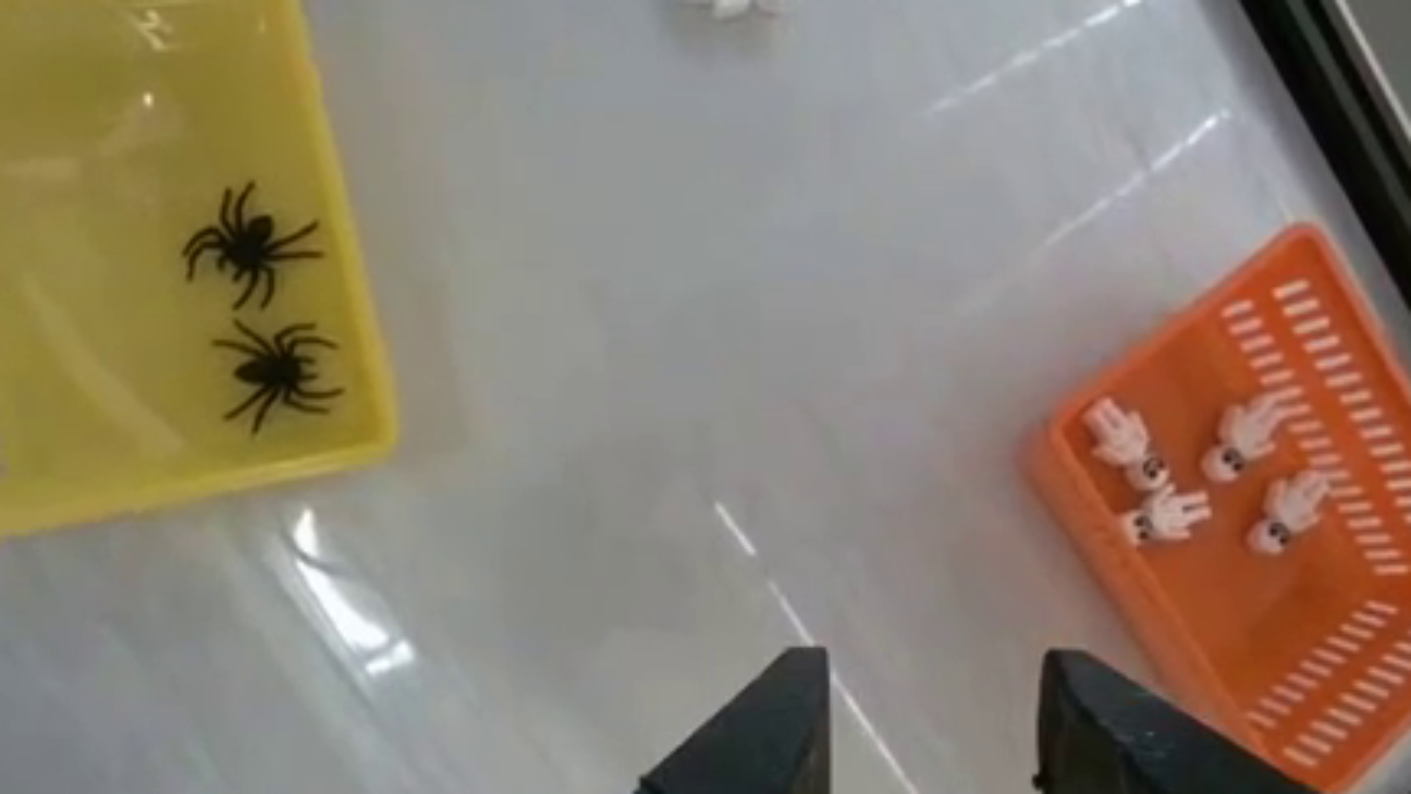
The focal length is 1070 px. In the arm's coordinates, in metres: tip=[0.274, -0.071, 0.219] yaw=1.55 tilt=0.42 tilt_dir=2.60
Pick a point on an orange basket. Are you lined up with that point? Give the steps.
Orange basket: at (1291, 628)
Going straight down, the gripper lands at: (735, 592)
Offset right in the picture ≈ 0.201 m
Offset up in the picture ≈ -0.015 m
Picture right, in the arm's axes = (cos(yaw), sin(yaw)) = (cos(1.55), sin(1.55)) = (0.021, 1.000)
Picture up, in the arm's axes = (-sin(yaw), cos(yaw)) = (-1.000, 0.021)
Move = offset right · picture right + offset up · picture up = 0.201 · (0.021, 1.000) + (-0.015) · (-1.000, 0.021) = (0.019, 0.201) m
Goal = tip + move = (0.274, -0.071) + (0.019, 0.201) = (0.293, 0.130) m
Distance to move = √(0.019² + 0.201²) = 0.202 m
Lined up (within 0.02 m)? 0.202 ≥ 0.02, so no
